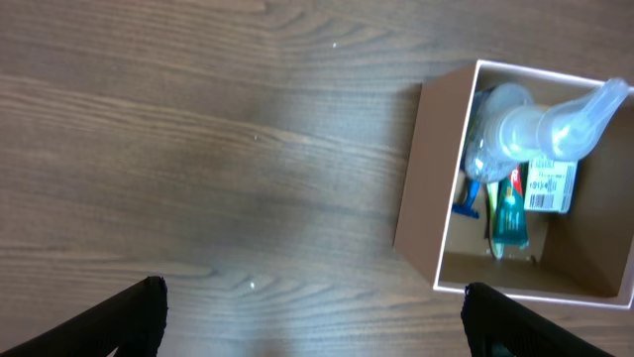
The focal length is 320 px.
Camera distance of pixel (528, 73)? No need to be exact.
=> 25 cm
Tell me the distance from the camera to pixel (68, 233). No need to be exact.
=> 33 cm
From the viewpoint of this shot, is pixel (508, 106) under 11 cm away? (yes/no)
=> No
Compare the depth of pixel (265, 112) and pixel (524, 294); which is closer to the camera?
=> Pixel (524, 294)
Guess how far pixel (432, 163) is from the lens. No need to be exact.
=> 29 cm
Is pixel (161, 86) less than 41 cm from the camera? (yes/no)
=> Yes
Can you measure pixel (524, 294) to pixel (68, 233)? No need to be exact.
=> 44 cm
